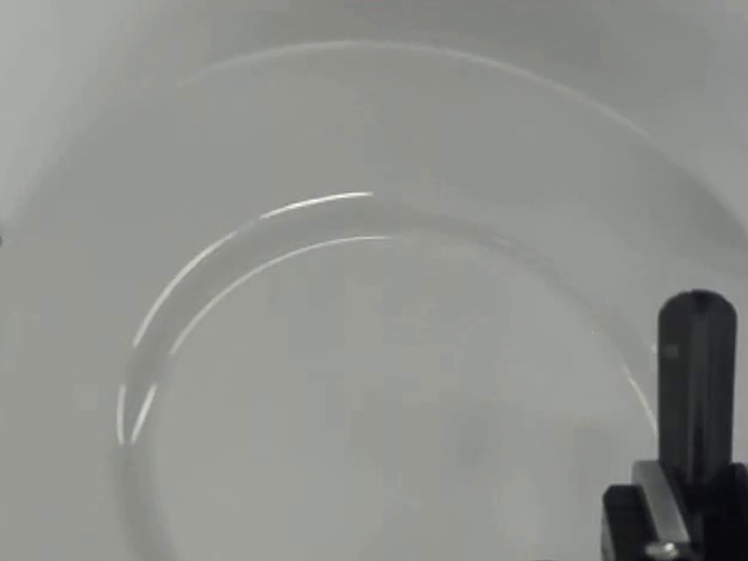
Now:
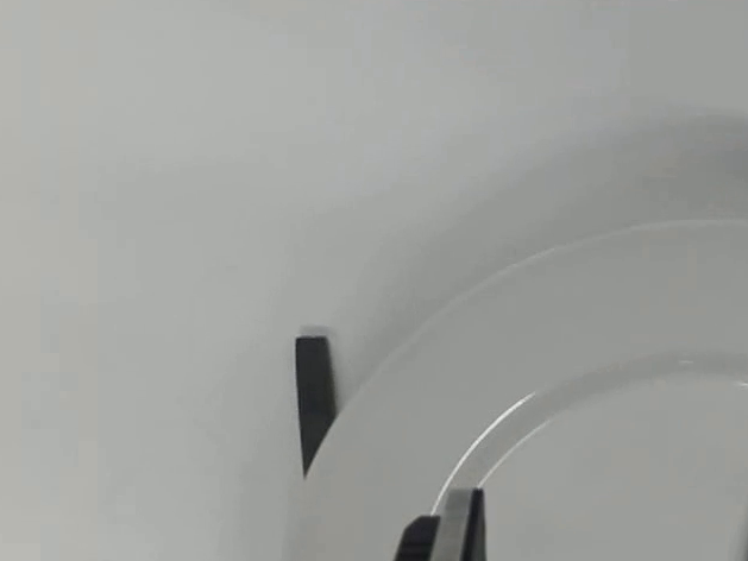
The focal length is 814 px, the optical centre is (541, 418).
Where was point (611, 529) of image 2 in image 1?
[320, 409]
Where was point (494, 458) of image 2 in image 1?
[183, 343]
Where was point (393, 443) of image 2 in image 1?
[67, 336]
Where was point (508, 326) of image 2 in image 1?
[157, 198]
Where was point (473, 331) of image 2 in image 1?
[123, 207]
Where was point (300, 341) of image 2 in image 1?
out of view
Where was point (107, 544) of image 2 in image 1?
out of view
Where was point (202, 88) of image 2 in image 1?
out of view
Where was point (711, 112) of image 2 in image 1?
out of view
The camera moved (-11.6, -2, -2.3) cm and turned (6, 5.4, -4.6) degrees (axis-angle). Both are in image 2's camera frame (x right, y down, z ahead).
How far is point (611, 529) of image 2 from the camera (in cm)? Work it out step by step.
Same point in image 1: (320, 409)
Lens distortion: small
With the camera's turn undone = (320, 409) rotated by (-6, -5.4, 4.6) degrees = (232, 474)
Shift in x = 232 - 611 = -379 px
Pixels from centre = 232 - 541 = -309 px
Depth = (focal length · move right - pixels from centre · move ahead) / shift = (814 · (-11.6) - (-309) · (-2.3)) / (-379) = (-9442.4 - 710.7) / (-379) = -10153.1 / (-379) = 26.8 cm
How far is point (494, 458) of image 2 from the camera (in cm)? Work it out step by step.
Same point in image 1: (183, 343)
Lens distortion: small
With the camera's turn undone = (183, 343) rotated by (-6, -5.4, 4.6) degrees = (94, 394)
Shift in x = 94 - 494 = -400 px
Pixels from centre = 94 - 541 = -447 px
Depth = (focal length · move right - pixels from centre · move ahead) / shift = (814 · (-11.6) - (-447) · (-2.3)) / (-400) = (-9442.4 - 1028.1) / (-400) = -10470.5 / (-400) = 26.2 cm
